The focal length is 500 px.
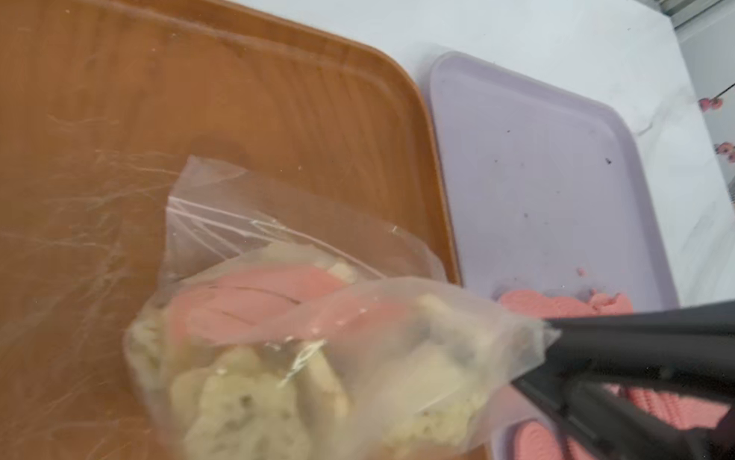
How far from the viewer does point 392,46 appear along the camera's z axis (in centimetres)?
29.2

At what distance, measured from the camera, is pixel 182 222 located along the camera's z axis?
0.186 meters

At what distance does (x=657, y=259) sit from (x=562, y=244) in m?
0.108

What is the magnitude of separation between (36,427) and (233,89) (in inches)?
5.50

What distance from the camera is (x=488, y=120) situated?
1.048ft

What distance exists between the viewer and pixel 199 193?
19.4cm

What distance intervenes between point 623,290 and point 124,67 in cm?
33.0

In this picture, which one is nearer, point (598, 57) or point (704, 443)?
point (704, 443)

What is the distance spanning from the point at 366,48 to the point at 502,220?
12.0 cm

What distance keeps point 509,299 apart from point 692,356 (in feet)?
0.536

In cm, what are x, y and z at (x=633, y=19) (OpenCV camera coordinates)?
(26.3, -19.4, 51.8)

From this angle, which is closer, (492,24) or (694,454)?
(694,454)

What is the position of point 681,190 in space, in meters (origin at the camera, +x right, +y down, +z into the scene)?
(0.284, -0.033, 0.468)

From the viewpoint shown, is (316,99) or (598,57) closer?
(316,99)

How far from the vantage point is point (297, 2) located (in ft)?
0.852

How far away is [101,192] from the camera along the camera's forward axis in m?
0.174

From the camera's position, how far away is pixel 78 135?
0.575 feet

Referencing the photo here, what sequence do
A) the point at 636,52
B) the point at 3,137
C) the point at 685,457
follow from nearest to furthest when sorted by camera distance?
1. the point at 685,457
2. the point at 3,137
3. the point at 636,52

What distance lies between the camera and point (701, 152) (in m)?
0.521

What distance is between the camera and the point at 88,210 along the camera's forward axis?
0.558 ft

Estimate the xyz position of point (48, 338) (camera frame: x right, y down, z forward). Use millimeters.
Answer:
(-100, 32, 152)

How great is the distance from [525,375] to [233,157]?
0.142m

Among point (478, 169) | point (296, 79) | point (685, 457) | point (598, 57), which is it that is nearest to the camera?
point (685, 457)
